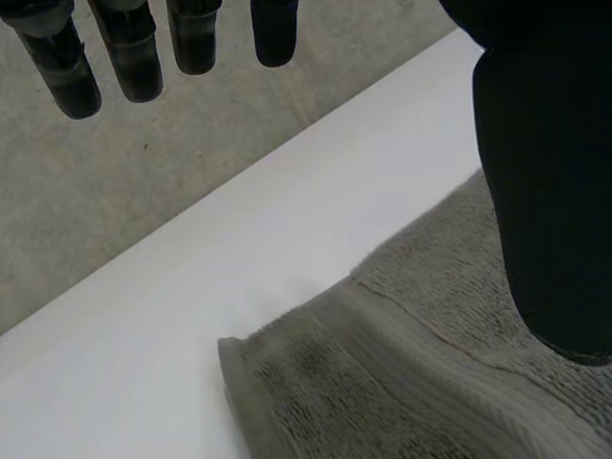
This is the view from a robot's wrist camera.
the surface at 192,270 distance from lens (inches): 19.1
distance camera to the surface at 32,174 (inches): 23.9
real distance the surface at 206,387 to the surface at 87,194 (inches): 16.5
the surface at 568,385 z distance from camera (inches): 7.7
